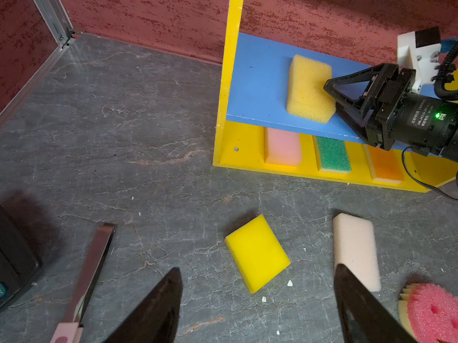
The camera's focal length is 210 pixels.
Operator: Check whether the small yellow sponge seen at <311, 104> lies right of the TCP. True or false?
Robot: true
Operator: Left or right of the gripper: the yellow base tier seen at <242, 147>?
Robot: left
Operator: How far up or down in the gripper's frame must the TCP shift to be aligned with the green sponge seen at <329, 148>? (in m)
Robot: down: 0.104 meters
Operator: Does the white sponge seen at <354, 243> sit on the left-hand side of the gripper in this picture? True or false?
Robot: false
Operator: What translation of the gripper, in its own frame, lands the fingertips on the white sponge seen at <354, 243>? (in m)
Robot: right: 0.175 meters; down: 0.208 meters; forward: 0.207 meters
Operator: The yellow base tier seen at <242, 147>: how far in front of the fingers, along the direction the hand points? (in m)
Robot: 0.338 meters
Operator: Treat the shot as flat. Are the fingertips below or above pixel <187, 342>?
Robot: above
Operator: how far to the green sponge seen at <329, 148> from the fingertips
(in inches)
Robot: 16.0 inches
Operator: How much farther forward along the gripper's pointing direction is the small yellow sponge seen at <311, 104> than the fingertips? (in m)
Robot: 0.248 meters
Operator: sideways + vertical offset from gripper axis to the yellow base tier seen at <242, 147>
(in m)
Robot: left: 0.027 meters; down: 0.091 meters
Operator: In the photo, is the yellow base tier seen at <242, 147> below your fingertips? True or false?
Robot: false
